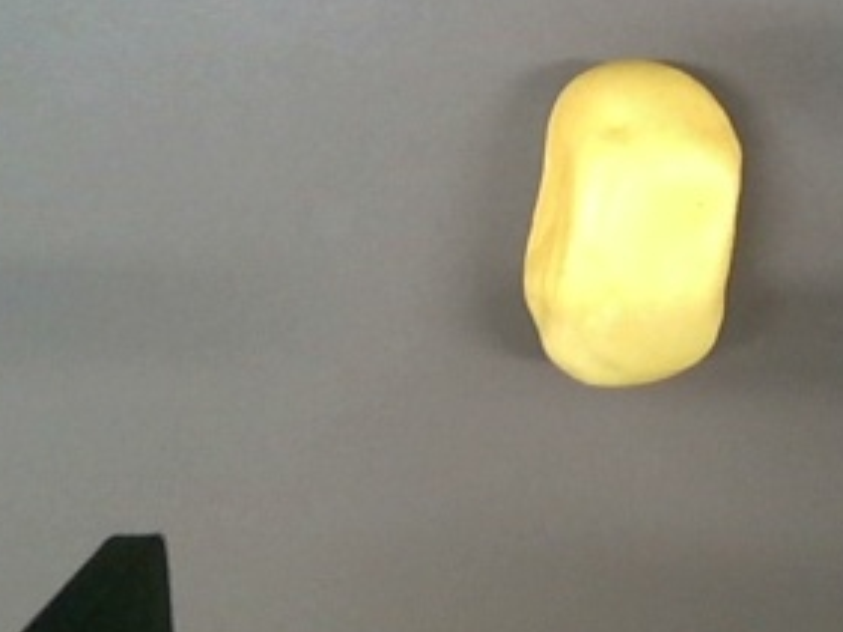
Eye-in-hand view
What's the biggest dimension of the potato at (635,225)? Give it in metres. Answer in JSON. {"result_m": 0.089}
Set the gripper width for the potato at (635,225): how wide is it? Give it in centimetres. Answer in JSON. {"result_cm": 5.6}
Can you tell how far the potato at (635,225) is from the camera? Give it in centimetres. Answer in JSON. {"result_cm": 30.3}
